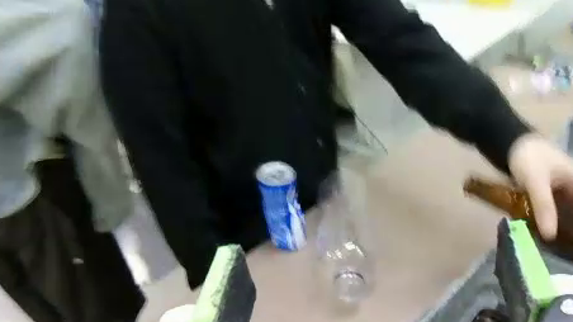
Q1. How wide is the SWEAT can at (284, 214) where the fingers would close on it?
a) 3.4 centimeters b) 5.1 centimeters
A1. b) 5.1 centimeters

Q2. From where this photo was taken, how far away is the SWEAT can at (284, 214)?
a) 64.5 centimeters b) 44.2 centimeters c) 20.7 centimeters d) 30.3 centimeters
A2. a) 64.5 centimeters

